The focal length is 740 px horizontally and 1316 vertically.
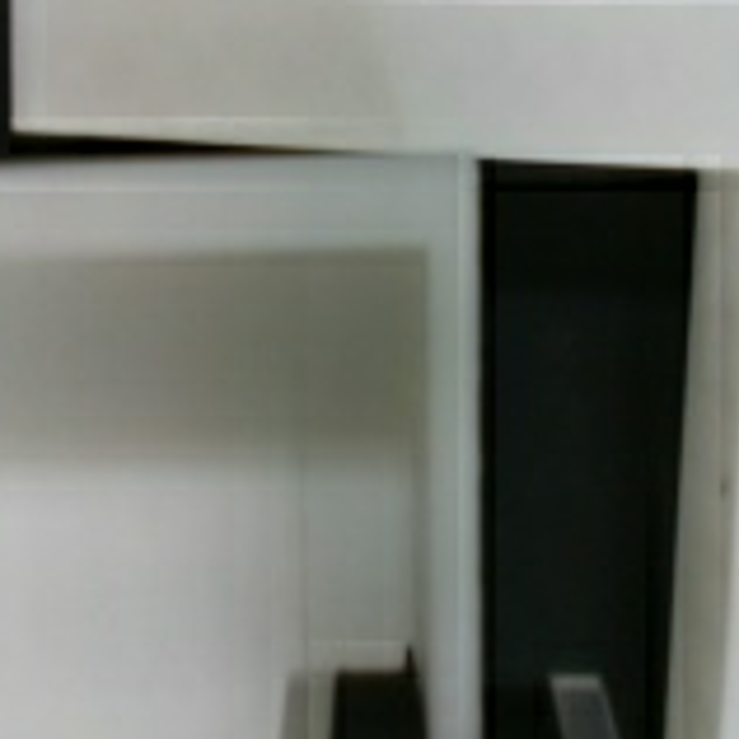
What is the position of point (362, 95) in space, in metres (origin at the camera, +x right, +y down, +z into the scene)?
(-0.001, -0.031, 0.149)

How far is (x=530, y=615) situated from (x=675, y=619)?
36 mm

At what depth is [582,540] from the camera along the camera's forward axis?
18.4cm

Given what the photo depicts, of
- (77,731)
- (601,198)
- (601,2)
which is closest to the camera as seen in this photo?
(77,731)

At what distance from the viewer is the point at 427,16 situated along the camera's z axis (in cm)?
14.7

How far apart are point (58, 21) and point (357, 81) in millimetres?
60

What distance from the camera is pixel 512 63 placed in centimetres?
14.8

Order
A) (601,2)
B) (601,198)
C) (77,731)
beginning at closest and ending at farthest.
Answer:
(77,731) < (601,2) < (601,198)

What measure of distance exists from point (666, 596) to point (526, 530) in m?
0.036

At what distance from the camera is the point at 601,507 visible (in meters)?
0.183

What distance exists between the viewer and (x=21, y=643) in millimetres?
103

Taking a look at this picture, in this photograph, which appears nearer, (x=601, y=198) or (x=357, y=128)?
(x=357, y=128)

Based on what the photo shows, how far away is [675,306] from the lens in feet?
0.585

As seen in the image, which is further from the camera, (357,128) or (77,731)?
(357,128)

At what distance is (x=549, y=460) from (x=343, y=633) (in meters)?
0.094

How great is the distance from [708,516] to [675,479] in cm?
1.8

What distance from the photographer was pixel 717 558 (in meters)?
0.158

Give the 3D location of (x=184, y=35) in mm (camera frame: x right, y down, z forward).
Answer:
(-37, -38, 148)

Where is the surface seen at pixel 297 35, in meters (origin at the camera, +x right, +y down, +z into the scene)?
(-0.015, -0.038, 0.148)

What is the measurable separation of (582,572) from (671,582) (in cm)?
2.2

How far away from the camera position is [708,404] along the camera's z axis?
0.166 metres

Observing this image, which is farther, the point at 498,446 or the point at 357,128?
the point at 498,446

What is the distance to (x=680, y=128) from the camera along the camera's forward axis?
14.8 centimetres
